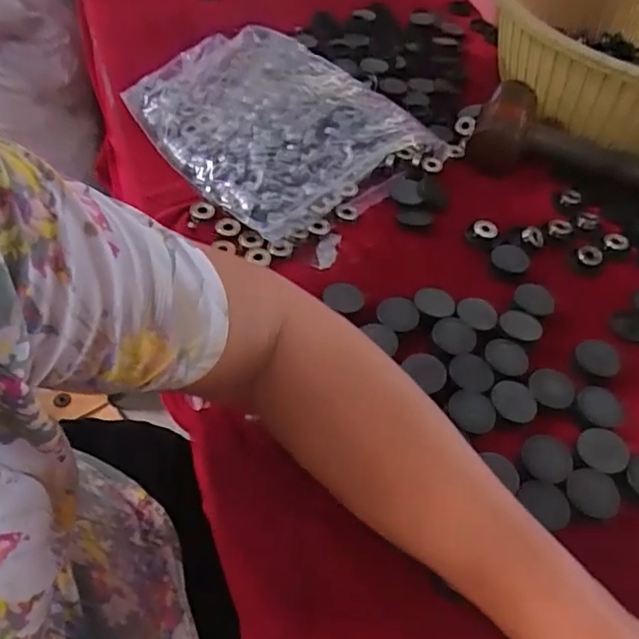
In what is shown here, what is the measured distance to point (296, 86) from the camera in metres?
0.624

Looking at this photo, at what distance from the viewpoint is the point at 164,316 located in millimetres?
262

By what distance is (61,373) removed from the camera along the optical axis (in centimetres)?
25.3

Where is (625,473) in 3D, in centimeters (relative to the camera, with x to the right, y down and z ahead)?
(20.2, 10.2, 39.7)

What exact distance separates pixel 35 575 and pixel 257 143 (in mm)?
407

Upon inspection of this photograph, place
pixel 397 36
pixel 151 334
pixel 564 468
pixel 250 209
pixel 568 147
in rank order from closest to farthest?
1. pixel 151 334
2. pixel 564 468
3. pixel 250 209
4. pixel 568 147
5. pixel 397 36

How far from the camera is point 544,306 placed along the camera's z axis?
18.60 inches

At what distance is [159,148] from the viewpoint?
22.89 inches

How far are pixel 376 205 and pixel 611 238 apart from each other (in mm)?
218

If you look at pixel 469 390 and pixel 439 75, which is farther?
pixel 439 75

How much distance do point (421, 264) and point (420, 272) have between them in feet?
0.045

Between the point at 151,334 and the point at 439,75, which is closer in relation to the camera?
the point at 151,334

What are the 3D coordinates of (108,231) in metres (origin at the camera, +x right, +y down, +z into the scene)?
(-0.088, -0.037, 0.251)

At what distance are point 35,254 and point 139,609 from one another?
29.5cm

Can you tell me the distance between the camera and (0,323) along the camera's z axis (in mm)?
216

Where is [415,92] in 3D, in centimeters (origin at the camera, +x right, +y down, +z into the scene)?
(11.1, -26.4, 70.1)

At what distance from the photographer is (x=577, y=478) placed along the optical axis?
389mm

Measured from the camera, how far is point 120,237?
25.6cm

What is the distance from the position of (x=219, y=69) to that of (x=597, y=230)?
16.49 inches

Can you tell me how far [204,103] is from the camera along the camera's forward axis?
0.625 metres

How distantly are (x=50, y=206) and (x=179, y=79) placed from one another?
422mm

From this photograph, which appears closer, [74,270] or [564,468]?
[74,270]

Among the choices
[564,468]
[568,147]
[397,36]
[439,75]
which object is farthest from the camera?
[397,36]
